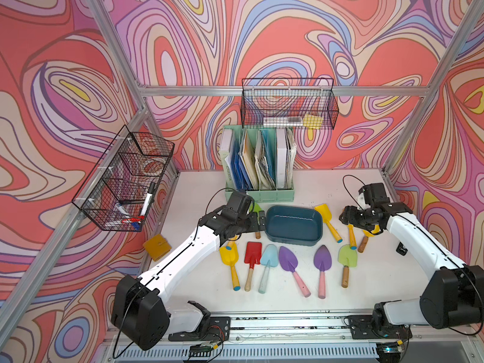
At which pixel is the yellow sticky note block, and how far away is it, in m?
(158, 246), 0.940 m
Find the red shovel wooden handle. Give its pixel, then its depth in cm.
(252, 250), 92.8 cm
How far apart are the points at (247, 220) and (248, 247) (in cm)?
28.8
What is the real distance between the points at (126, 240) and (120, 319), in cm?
51.8
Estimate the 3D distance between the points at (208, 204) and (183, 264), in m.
0.283
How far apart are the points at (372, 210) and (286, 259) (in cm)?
42.3
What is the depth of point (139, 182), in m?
0.941
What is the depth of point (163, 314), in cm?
42.4
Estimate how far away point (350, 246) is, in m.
0.927
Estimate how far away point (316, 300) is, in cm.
81.1
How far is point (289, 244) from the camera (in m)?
0.942
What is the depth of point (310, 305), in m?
0.803
